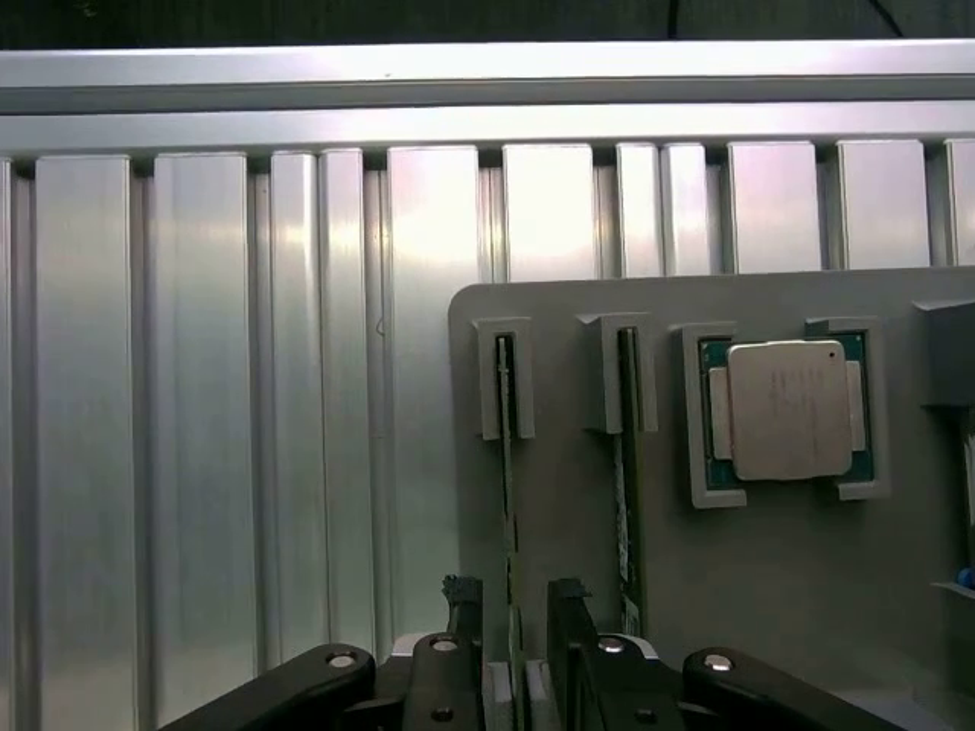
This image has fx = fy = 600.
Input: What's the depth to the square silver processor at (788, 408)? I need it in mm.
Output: 185mm.
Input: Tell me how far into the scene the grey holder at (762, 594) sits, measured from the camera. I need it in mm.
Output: 196mm.
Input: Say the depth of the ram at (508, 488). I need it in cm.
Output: 17.5cm.
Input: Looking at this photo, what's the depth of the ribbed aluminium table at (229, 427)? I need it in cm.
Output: 19.9cm.
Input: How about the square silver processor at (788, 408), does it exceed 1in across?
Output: Yep.
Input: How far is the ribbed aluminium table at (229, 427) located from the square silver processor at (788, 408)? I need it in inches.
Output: 7.1in.
